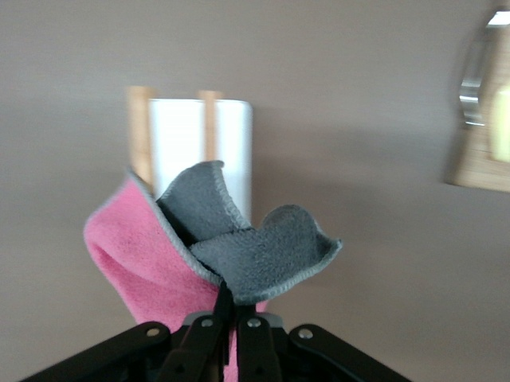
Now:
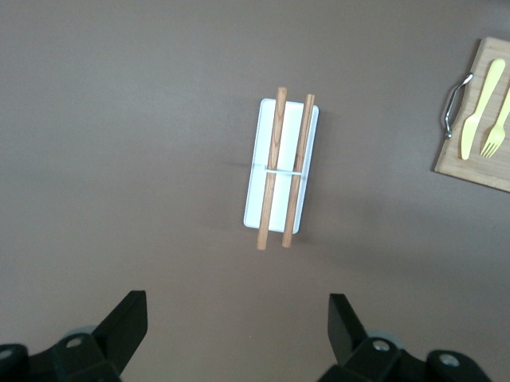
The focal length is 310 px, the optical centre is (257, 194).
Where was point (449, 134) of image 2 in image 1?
[470, 121]
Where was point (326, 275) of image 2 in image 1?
hidden
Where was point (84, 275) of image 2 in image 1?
out of view
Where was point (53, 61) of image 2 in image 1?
out of view
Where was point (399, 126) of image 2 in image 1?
[386, 117]
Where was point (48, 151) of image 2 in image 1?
out of view
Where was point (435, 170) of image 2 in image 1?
[450, 181]
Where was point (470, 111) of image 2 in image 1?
[506, 76]
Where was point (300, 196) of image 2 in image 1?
hidden
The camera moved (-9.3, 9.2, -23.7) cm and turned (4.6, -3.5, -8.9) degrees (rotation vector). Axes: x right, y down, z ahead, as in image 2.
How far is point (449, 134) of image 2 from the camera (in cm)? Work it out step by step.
Same point in image 1: (470, 121)
Lens distortion: small
Corrected for the turn = (470, 121) rotated by (-4.6, 3.5, 8.9) degrees = (504, 180)
Parallax in x = 504 − 449 = 55 px
Pixels from centre = 504 − 257 = 247 px
Depth = (focal length × move right − pixels from centre × move ahead) / parallax = (310 × (-9.3) − 247 × (-23.7)) / 55 = (-2883 − (-5853.9)) / 55 = 2970.9 / 55 = 54.0 cm
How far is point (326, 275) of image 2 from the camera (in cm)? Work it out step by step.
Same point in image 1: hidden, so can't triangulate
Estimated depth ≈ 60.4 cm
